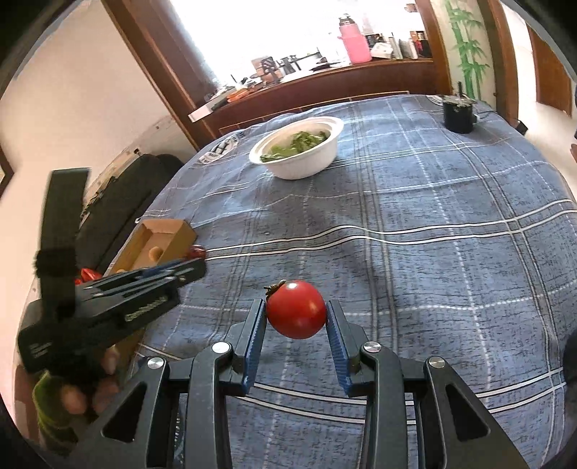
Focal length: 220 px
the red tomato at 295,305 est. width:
0.03 meters
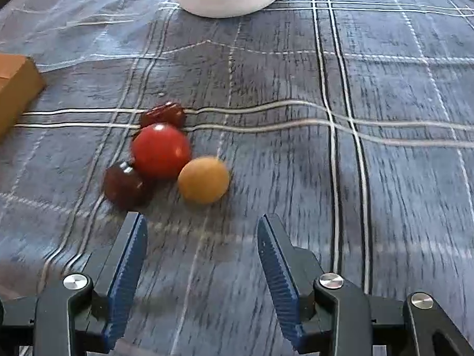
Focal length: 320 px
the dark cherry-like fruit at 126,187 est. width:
0.03 meters
